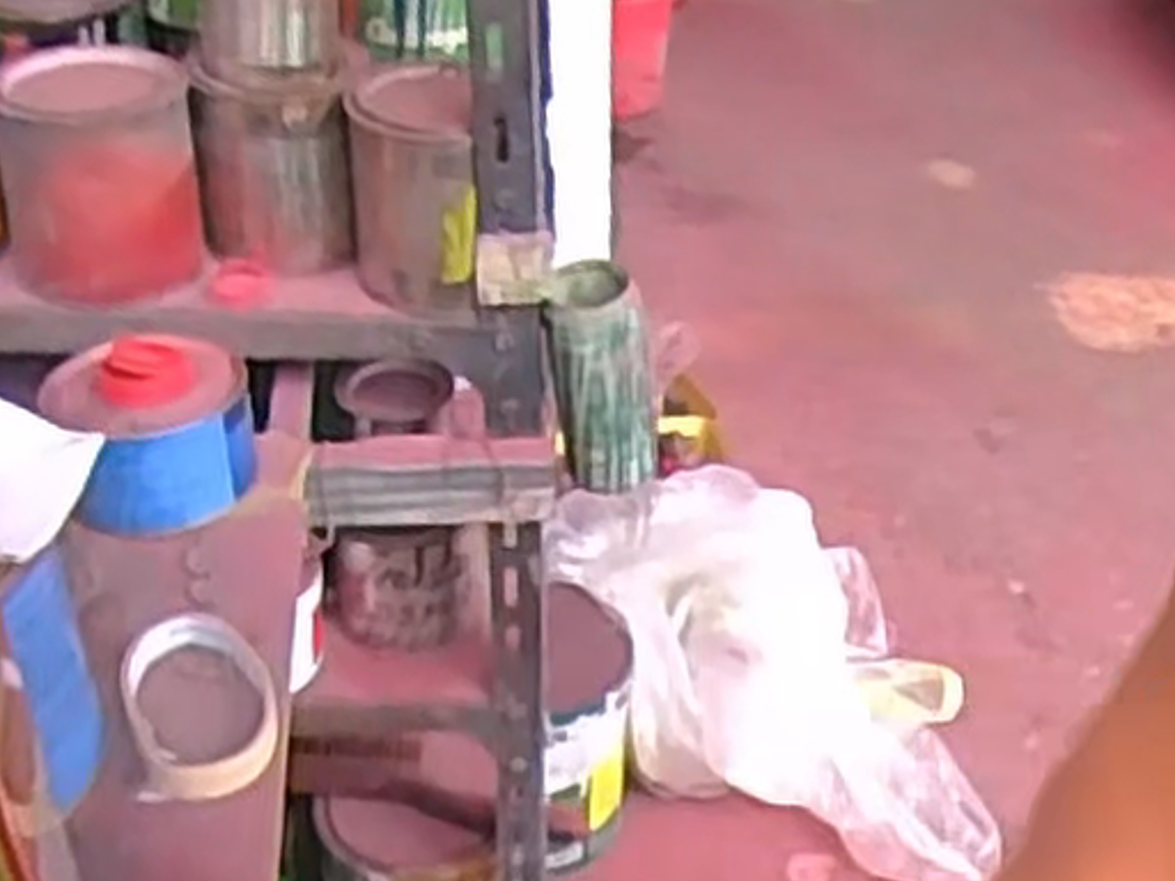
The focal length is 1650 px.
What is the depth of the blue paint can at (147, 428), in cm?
87.2
